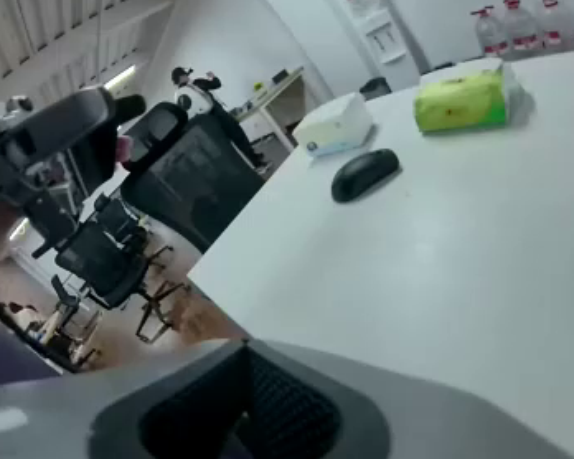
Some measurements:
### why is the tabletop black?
It isn't, the tabletop is white.

### Quick one: depth of the mouse at <365, 174>?
About 356 mm from the camera.

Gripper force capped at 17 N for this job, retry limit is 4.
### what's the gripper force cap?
The gripper force is capped at 17 N.

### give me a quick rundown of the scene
Tilted view of an office-like room with a white tabletop taking up much of the frame. A few small items sit on the table, with clear bottles near the far edge. Office chairs and a person in dark clothing are in the background on the left.

### Which one is farther, camera-wise: the point at <75, 241> or the point at <312, 291>?
The point at <75, 241> is further.

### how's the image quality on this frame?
It's fairly soft and low-res, with the background noticeably blurry.

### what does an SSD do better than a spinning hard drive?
An SSD reads and writes data much faster because it has no moving parts.

